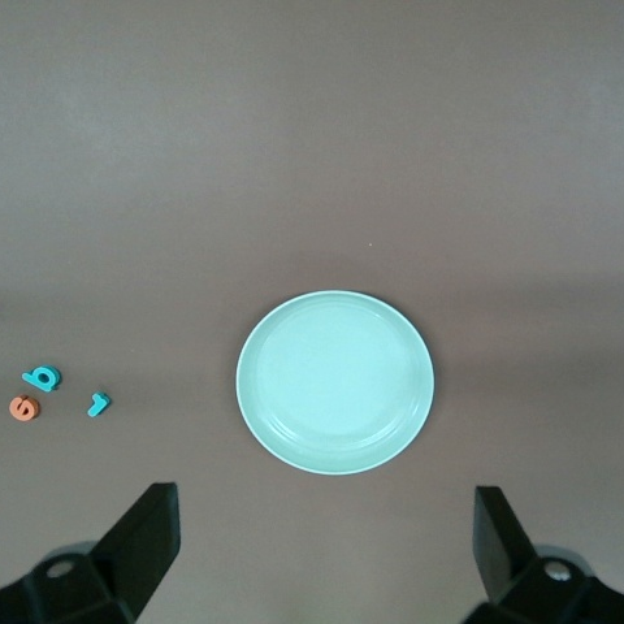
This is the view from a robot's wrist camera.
The axial distance from the jaws to the blue plate at (333,369) is 0.356 metres.
